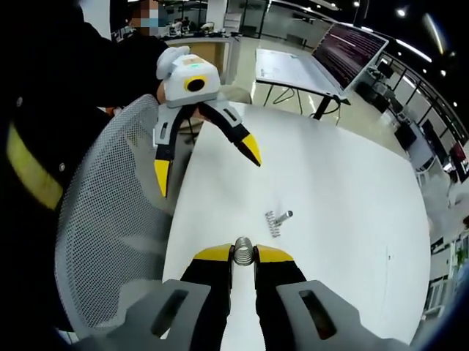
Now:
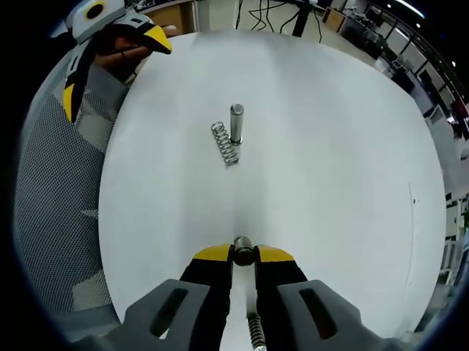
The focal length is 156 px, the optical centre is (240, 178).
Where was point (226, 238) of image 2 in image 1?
hidden
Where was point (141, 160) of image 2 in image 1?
[213, 224]
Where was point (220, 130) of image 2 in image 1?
[270, 214]
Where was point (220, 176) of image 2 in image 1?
[268, 243]
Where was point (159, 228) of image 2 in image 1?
hidden
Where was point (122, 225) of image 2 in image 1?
hidden
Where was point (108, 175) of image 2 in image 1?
[181, 228]
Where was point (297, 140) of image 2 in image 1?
[312, 224]
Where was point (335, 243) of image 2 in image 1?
[326, 284]
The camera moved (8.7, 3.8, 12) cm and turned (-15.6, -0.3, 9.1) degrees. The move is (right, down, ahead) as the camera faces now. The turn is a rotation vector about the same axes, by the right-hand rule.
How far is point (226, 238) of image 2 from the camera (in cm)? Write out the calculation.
Match in image 1: hidden, so can't triangulate
Depth ≈ 15.1 cm
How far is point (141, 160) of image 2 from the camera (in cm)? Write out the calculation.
Match in image 1: (213, 224)
Lens distortion: too large to triangulate
Depth ≈ 16.9 cm
